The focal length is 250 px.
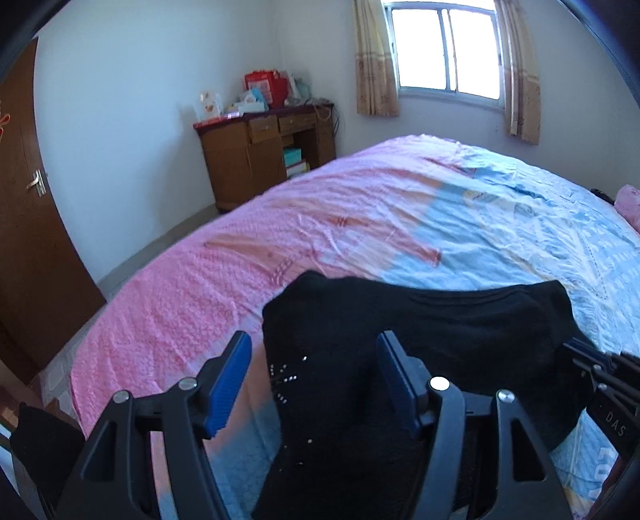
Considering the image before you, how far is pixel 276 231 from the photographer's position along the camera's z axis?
0.303 metres

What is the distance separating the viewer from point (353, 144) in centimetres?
208.5

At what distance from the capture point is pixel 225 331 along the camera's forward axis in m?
0.189

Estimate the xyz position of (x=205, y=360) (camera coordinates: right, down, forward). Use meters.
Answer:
(-0.083, 0.067, 0.167)

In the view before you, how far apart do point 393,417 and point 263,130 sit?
1.718 metres

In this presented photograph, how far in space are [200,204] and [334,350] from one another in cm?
201.1

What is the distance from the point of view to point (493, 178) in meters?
0.520

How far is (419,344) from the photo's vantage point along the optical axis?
13.6 cm

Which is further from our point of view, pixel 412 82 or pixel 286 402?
pixel 412 82

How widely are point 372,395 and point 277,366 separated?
54mm

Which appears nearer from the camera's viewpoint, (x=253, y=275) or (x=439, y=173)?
(x=253, y=275)

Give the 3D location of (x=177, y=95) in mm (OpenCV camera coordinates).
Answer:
(-1003, -1324, 1247)

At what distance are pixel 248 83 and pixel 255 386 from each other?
2.298 m

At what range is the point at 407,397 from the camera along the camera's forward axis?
7.0cm

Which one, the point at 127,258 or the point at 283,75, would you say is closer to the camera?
the point at 127,258

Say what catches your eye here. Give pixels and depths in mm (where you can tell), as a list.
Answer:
- pink pillow (628, 204)
- brown door (36, 240)
- wooden desk (264, 148): 1494 mm
- curtained window (444, 48)
- bed (360, 208): 339 mm

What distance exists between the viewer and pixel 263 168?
1.557m

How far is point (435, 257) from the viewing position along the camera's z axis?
0.263 m
